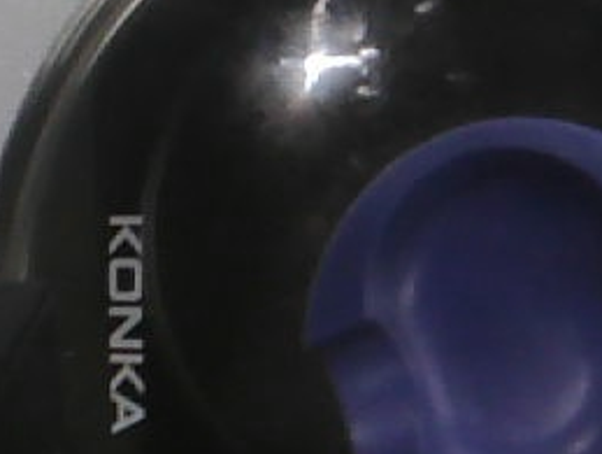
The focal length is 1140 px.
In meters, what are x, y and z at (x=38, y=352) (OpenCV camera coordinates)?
(-0.024, 0.011, 0.113)

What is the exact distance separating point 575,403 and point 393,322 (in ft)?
0.09

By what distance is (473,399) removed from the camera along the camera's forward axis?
160 mm

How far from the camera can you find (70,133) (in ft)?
0.66

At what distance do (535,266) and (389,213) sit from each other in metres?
0.02

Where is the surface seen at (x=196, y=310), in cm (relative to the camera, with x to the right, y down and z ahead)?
(-2.5, 2.0, 28.7)

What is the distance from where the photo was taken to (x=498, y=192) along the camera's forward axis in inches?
6.28

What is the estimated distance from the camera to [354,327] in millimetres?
156

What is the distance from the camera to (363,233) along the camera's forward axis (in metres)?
0.15

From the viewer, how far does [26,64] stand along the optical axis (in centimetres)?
28.9

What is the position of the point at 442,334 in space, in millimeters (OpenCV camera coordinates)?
(20, 15, 160)

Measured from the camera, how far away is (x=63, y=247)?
0.673ft

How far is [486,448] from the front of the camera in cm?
15.9

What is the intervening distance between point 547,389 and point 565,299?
0.042ft

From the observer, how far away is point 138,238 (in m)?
0.22
